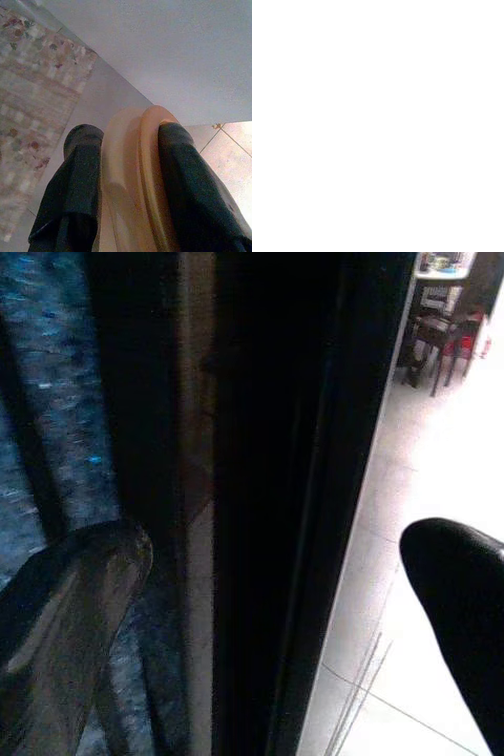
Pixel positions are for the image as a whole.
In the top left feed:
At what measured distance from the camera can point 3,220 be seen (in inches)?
24.18

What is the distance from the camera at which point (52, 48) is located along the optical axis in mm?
634

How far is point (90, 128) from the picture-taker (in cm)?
9.0

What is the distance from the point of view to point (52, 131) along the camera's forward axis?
63.6cm

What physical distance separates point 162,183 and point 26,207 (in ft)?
2.227

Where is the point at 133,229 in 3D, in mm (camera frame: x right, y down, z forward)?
(2, 30, 61)

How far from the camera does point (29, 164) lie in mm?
626

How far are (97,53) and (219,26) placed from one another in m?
0.455

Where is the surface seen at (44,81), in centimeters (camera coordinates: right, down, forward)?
(-24.8, -13.6, 63.0)

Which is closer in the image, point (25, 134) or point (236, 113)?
point (236, 113)

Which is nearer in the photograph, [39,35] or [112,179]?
[112,179]

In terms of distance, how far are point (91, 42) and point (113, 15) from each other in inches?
9.07

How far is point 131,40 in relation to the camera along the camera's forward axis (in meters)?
0.417

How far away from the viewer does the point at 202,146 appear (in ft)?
2.258

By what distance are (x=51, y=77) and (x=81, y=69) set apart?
3.69 inches

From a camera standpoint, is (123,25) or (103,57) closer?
(123,25)

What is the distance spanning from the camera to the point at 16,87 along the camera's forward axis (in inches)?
24.41
